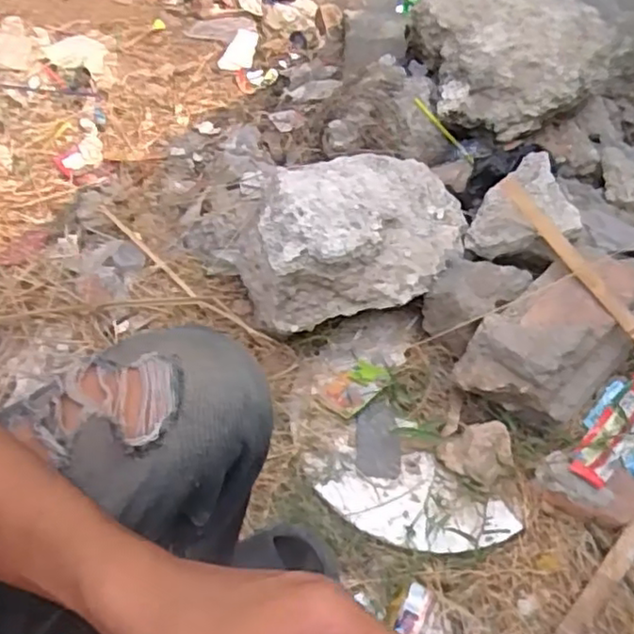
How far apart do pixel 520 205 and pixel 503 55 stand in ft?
0.96

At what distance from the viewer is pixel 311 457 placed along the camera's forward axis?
0.90m

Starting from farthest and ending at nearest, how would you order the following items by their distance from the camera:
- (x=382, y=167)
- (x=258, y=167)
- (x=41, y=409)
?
(x=258, y=167)
(x=382, y=167)
(x=41, y=409)

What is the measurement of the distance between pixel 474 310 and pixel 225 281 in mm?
415

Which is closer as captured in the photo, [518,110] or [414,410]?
[414,410]

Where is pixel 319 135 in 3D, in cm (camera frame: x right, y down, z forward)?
(0.6, -34.7, 122.7)

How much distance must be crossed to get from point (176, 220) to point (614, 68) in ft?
3.04

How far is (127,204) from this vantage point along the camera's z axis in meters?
1.15

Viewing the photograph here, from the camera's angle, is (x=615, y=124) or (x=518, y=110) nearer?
(x=518, y=110)

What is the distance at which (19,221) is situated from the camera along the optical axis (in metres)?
1.12

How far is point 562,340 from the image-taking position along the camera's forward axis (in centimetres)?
82.6

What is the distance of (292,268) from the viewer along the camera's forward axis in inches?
33.97

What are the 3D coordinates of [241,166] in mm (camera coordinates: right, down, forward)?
(-143, -287, 1228)

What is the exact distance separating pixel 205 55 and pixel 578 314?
3.300 ft

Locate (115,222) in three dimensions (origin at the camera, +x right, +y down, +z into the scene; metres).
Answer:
(-0.342, -0.161, 1.114)

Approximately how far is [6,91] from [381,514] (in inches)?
42.41

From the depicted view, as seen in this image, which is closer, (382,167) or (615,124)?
(382,167)

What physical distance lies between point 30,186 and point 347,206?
621 mm

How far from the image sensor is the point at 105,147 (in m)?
1.24

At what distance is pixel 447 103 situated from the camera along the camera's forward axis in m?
1.15

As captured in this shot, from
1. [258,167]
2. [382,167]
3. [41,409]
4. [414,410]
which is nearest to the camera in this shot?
[41,409]

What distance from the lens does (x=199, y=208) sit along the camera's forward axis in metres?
1.14

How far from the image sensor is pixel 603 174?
1161 millimetres
